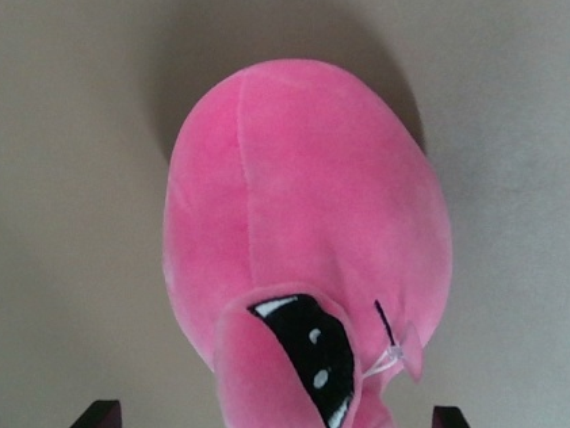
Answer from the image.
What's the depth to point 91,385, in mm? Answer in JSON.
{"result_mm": 502}
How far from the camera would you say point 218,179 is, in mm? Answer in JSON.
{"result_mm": 220}
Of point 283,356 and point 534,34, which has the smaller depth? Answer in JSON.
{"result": "point 283,356"}
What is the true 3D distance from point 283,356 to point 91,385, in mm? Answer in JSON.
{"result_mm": 403}
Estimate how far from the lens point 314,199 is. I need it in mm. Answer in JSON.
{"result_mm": 198}
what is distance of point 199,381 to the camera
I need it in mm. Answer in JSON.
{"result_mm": 461}
